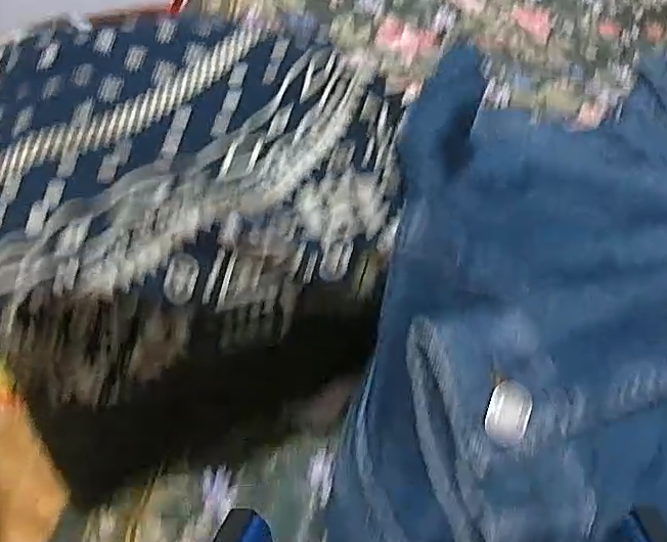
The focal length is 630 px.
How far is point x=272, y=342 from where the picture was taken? 0.259 m.
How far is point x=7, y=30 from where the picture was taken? 1.374 m.
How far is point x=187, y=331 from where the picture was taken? 0.240 m.
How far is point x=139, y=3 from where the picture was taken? 1.368 m.
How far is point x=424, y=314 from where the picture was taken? 0.219 m.
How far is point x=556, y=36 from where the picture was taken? 0.556 m.
